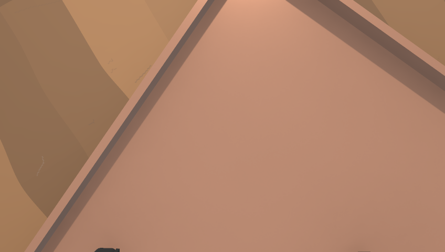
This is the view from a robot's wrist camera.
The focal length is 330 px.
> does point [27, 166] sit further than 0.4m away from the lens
Nope
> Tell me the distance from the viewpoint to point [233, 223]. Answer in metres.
0.147m
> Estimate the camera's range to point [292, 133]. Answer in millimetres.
146mm
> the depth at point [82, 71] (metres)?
0.147m
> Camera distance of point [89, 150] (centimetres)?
14.8cm
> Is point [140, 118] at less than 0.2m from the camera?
Yep
